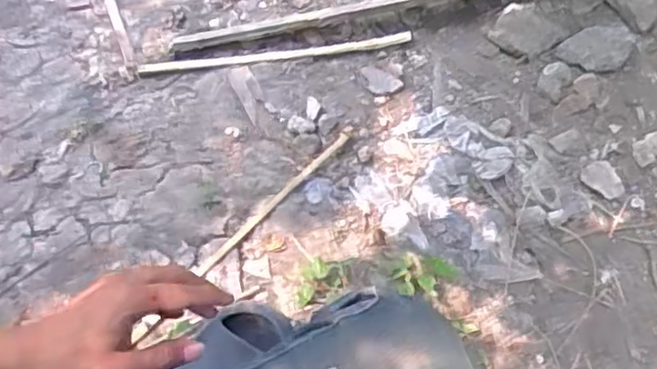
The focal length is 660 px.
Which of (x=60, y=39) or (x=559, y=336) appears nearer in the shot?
(x=559, y=336)

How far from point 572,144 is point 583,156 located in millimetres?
29

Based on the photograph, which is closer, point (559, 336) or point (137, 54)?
point (559, 336)

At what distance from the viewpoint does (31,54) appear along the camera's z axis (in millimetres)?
1232

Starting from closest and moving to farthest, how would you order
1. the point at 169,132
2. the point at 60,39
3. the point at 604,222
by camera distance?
the point at 604,222, the point at 169,132, the point at 60,39

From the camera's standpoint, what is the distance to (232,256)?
3.198 ft

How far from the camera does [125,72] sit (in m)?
1.206

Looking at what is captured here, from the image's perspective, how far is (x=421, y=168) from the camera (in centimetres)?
108.1

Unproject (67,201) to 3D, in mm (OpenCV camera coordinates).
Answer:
(-413, 27, 1049)

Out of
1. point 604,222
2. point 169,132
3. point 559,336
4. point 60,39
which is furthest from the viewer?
point 60,39

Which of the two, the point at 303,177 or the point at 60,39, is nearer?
the point at 303,177

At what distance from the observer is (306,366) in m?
0.453

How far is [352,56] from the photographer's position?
3.996 feet

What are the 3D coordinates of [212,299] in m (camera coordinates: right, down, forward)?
(-0.093, 0.092, 0.531)

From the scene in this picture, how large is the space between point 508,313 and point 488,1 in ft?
1.903

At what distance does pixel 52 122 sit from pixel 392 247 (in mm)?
625

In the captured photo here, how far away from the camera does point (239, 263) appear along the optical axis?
0.969m

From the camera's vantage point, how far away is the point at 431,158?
1095mm

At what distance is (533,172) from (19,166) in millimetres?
829

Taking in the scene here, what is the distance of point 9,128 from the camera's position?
1.121 m

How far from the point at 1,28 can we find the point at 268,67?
537 millimetres

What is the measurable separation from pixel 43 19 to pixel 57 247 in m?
0.534

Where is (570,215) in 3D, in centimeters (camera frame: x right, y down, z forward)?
(37.1, 4.8, 101.8)
